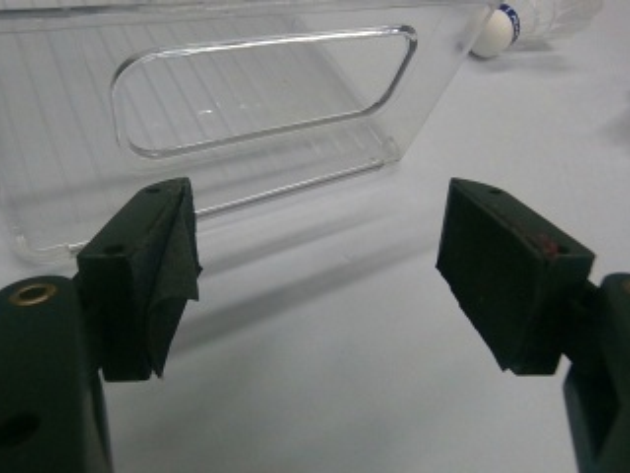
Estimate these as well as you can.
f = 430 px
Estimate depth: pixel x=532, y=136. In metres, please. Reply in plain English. It's 0.234 m away.
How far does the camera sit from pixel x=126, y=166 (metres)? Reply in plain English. Its depth is about 0.111 m.
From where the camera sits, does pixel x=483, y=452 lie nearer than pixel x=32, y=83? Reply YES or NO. NO
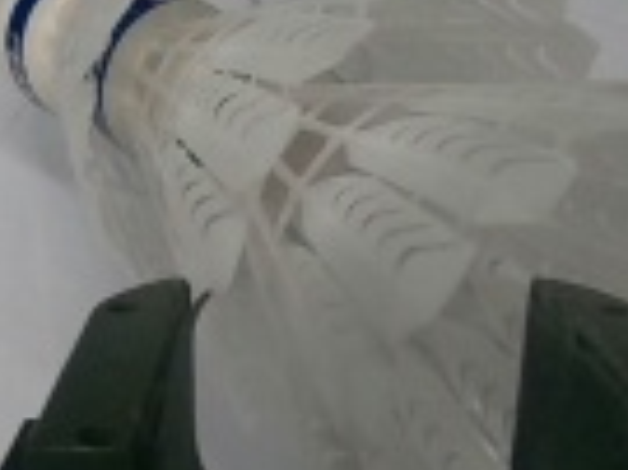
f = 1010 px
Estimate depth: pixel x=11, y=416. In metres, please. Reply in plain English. It's 0.159 m away.
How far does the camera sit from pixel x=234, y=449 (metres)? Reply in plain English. Its depth is about 0.144 m.
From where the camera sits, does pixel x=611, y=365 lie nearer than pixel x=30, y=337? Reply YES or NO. YES
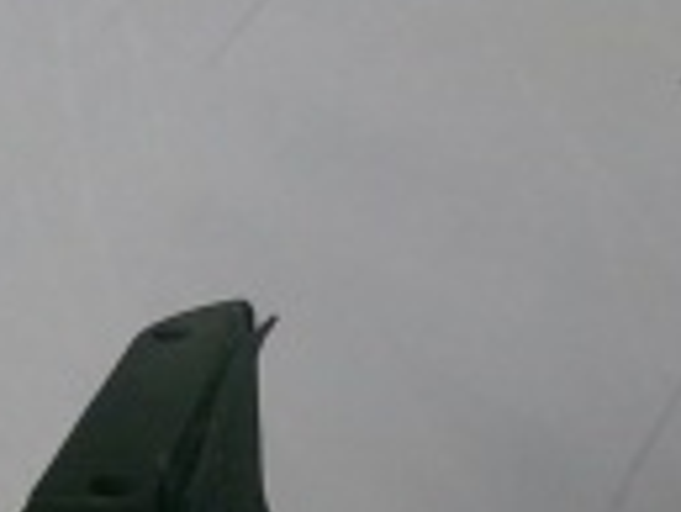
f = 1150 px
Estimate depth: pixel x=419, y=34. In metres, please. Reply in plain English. It's 0.232 m away.
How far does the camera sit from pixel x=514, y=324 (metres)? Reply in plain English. Its depth is about 0.190 m.
